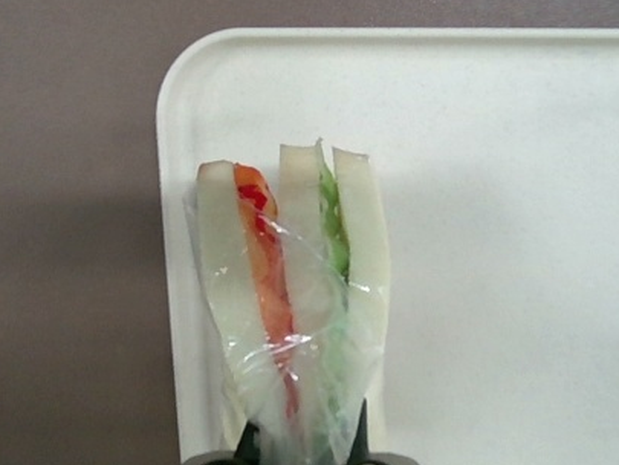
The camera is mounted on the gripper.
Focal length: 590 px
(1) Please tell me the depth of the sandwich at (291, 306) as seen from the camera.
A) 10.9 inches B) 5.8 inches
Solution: B
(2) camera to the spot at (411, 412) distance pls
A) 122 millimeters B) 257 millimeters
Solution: B
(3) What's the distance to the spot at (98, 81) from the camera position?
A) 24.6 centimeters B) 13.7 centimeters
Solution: A
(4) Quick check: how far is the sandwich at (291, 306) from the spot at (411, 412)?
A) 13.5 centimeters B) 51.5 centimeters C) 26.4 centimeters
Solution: A
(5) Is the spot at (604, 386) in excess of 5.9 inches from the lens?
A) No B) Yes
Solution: B
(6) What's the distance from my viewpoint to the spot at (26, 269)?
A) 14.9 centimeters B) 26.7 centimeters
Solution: B
